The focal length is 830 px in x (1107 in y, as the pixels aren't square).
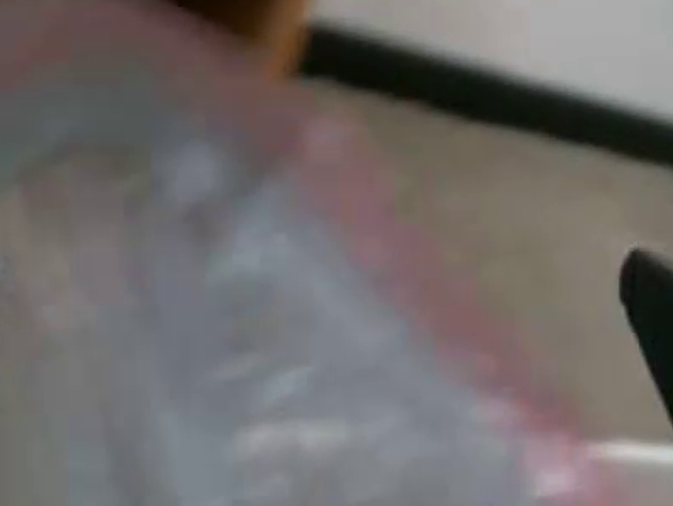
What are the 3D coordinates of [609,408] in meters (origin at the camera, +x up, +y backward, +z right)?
(-0.105, -0.781, 0.243)

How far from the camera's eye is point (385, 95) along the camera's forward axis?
87.0 cm

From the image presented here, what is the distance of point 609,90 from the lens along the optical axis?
0.951 m

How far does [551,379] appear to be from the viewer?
30.20 inches

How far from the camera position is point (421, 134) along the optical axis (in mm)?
865

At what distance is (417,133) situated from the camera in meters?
0.863

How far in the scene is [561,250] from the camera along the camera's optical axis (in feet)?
2.856

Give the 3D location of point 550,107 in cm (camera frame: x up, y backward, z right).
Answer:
(11.8, -93.8, 22.8)

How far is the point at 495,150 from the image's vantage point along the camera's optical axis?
0.908 m

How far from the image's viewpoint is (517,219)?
0.862 meters

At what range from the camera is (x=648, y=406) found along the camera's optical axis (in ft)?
2.634
